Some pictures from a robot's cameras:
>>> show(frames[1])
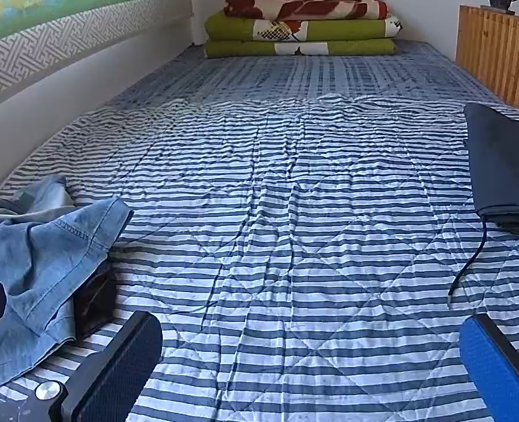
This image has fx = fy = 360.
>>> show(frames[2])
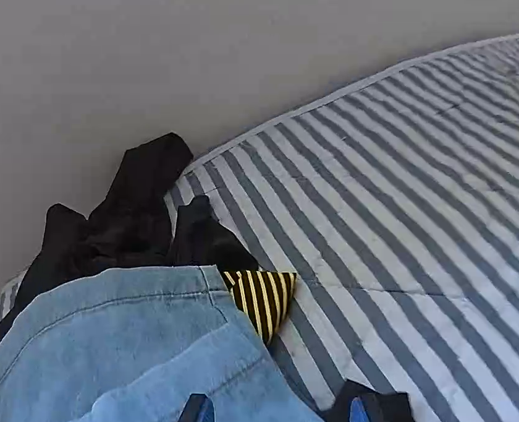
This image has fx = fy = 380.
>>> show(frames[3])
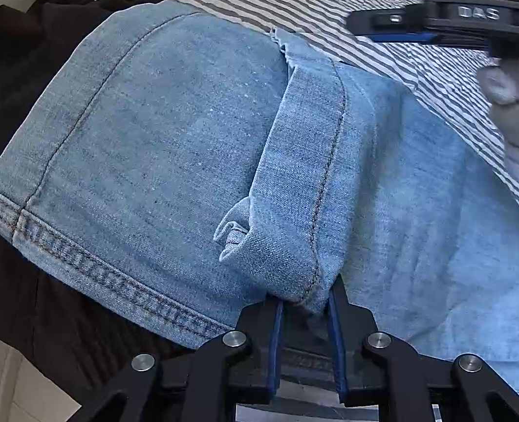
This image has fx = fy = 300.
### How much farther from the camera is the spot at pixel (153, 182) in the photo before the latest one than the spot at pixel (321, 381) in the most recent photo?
216 millimetres

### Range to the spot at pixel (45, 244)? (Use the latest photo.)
about 107 millimetres

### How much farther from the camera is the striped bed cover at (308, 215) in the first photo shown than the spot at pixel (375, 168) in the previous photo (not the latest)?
190 millimetres

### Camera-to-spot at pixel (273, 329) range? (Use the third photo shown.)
about 93 millimetres

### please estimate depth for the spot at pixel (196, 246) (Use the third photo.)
about 130 millimetres

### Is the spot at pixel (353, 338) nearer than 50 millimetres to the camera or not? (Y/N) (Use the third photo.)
N

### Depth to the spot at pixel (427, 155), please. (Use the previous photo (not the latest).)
about 324 millimetres

